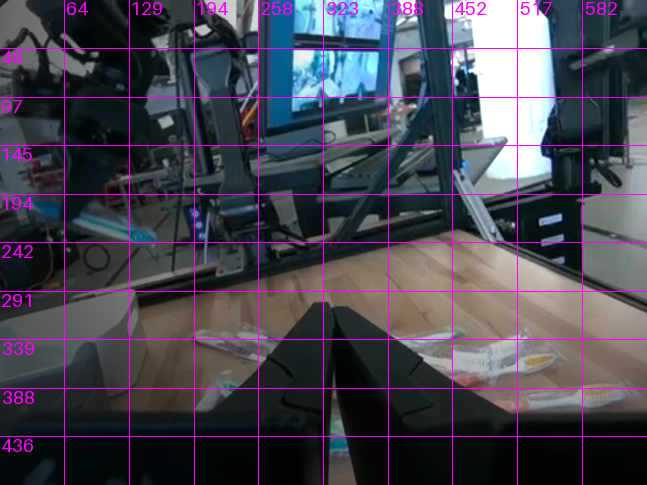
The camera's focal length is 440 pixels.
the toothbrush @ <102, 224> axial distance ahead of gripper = 0.302 meters.
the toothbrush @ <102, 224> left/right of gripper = Left.
